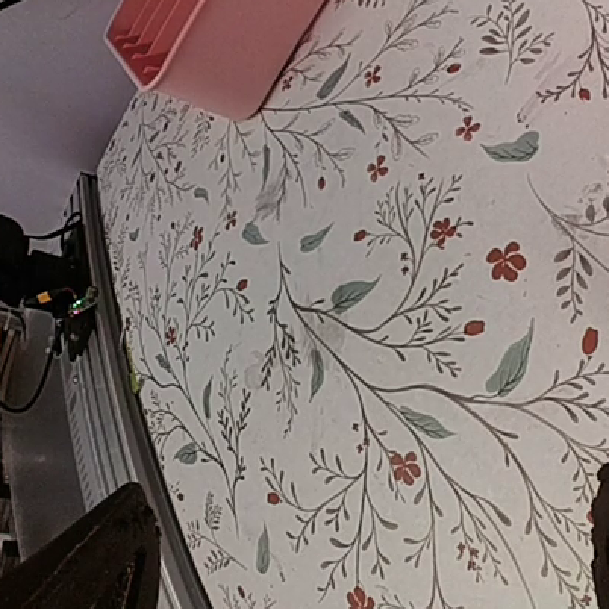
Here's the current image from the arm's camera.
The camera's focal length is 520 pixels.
Question: how far left or right do the fingers have to go to be in line with the pink tray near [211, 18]
Answer in a sentence.
Answer: Centering the tool tip on the pink tray calls for a sideways translation of 0.102 meters left.

Question: Along the line the hand is pointing, how far ahead of the fingertips does the pink tray lie? Answer in a sentence.
Answer: The forward distance from the fingertips along the gripper's axis to the pink tray is 0.277 meters.

Question: As viewed from the wrist camera, by how much is the pink tray above or below the gripper's line? Answer in a sentence.
Answer: The up/down offset of the pink tray from the tool axis, in the gripper's own frame, is 0.094 meters up.

